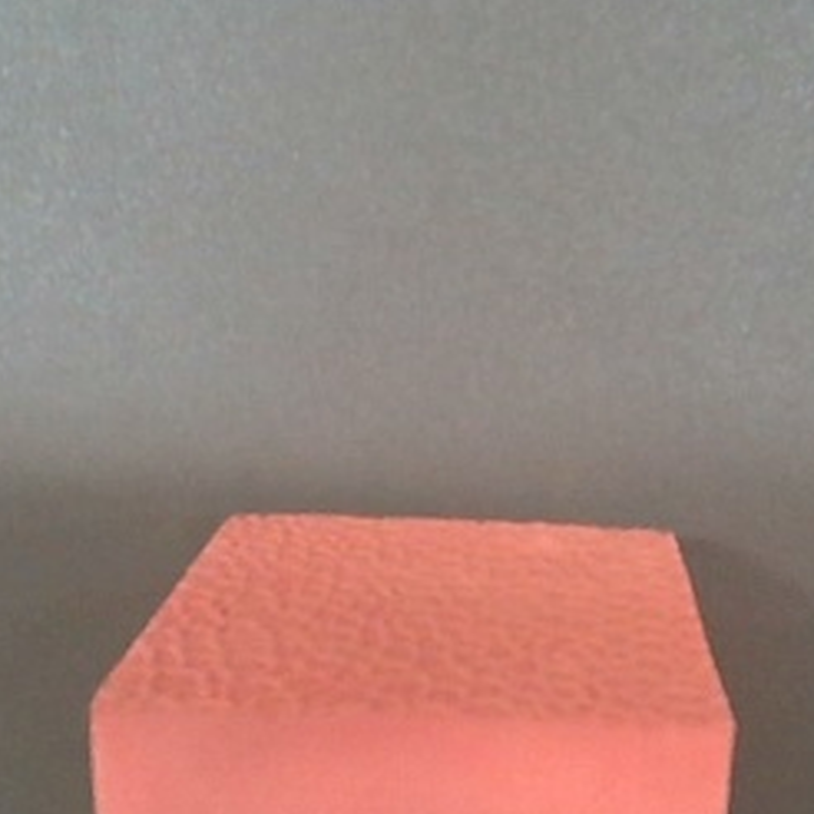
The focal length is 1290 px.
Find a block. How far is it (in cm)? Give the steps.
Location: (411, 759)
Edges: (95, 775), (727, 794)
Apparent size = sqrt((727 - 95)**2 + (794 - 775)**2) = 632 px
Real size ~ 6.1 cm
Depth = focal length * real size / apparent size = 1290 * 6.1 / 632 = 12.5 cm
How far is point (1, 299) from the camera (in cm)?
18.1
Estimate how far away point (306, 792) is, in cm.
12.5
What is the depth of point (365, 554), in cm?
16.0
